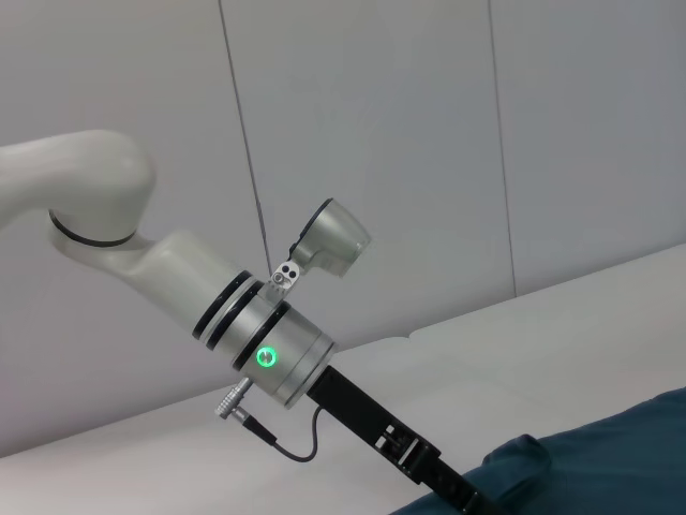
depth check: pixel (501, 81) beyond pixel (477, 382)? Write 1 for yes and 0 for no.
1
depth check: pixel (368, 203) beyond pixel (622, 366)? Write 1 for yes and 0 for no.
1
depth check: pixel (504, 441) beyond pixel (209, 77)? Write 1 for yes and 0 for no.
0
